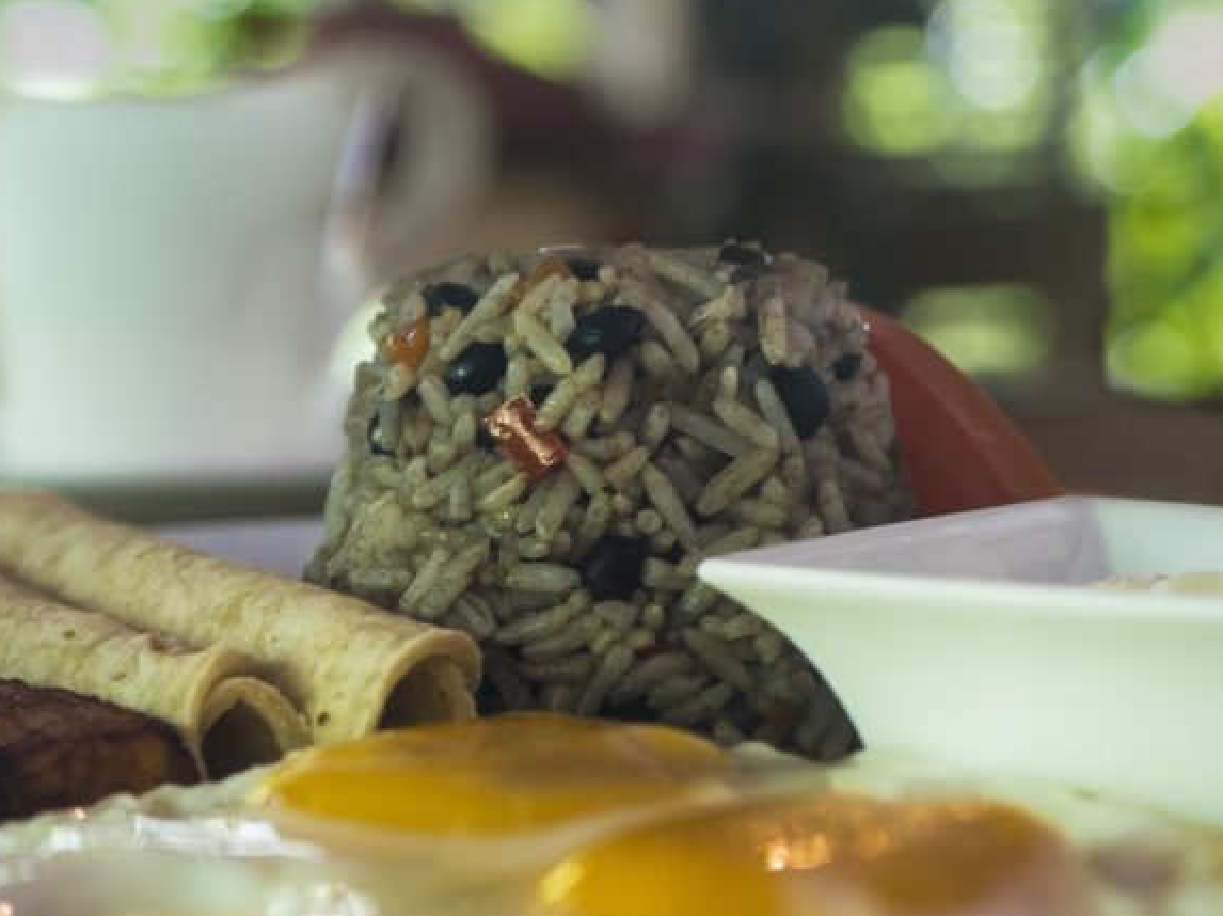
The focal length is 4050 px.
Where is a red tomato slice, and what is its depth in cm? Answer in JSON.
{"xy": [950, 428], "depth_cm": 60.9}
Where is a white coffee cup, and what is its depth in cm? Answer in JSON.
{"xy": [199, 253], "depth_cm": 88.9}
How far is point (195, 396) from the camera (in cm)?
90.1
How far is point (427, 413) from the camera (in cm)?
59.7
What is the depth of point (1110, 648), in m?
0.501
